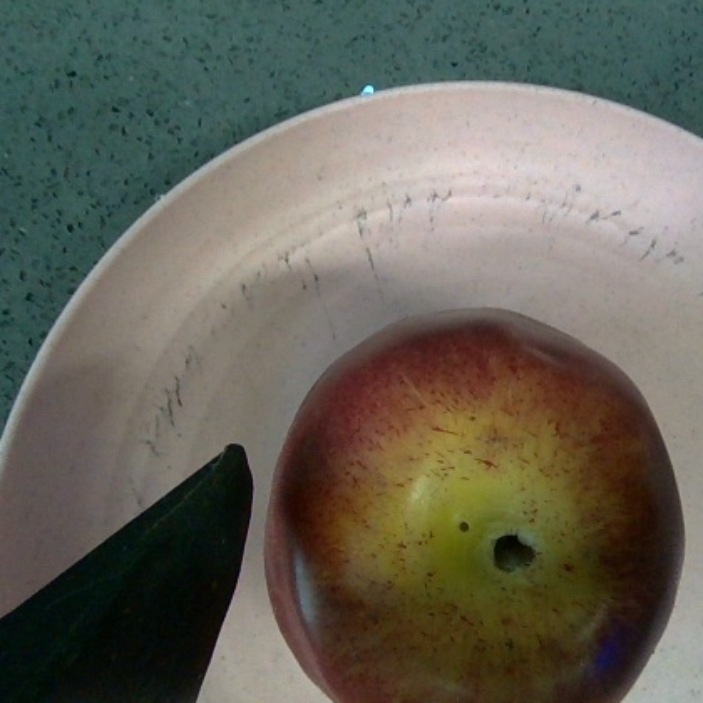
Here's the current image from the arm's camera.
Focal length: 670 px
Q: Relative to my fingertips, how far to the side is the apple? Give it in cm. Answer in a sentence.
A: My estimate is 0.6 cm to the left.
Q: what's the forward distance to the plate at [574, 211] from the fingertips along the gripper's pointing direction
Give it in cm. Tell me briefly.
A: Approximately 11.2 cm.
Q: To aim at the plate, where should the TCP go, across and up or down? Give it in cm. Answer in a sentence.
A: That's 2.8 cm to the right and 0.2 cm up.
